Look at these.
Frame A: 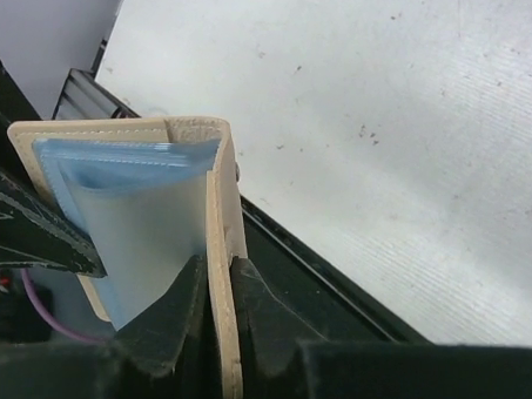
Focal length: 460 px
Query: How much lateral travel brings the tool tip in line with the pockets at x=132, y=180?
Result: Left 2.7 cm
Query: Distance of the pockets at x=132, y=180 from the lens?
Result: Approx. 14.5 cm
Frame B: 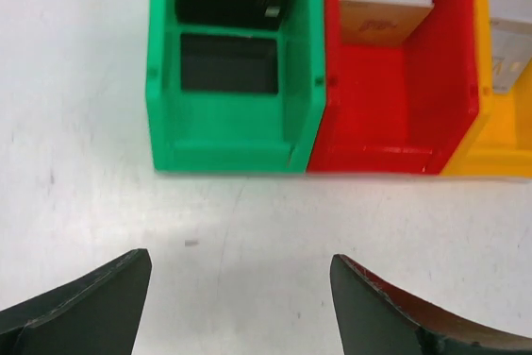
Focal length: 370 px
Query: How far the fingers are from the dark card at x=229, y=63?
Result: Approx. 23.1 cm
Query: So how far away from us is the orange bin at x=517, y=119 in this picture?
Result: Approx. 36.8 cm
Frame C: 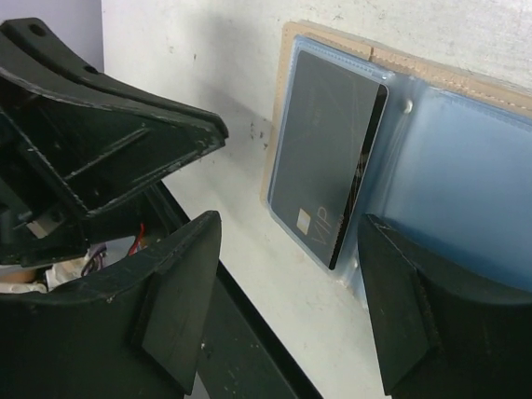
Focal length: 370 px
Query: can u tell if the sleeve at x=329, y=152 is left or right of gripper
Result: Right
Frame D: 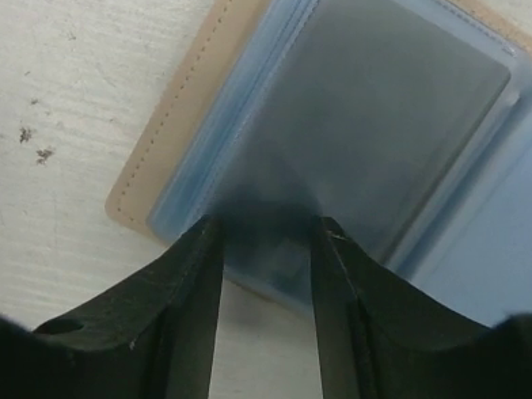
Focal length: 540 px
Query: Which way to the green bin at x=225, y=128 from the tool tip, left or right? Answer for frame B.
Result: Left
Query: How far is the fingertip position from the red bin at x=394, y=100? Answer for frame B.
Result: Approx. 27.4 cm
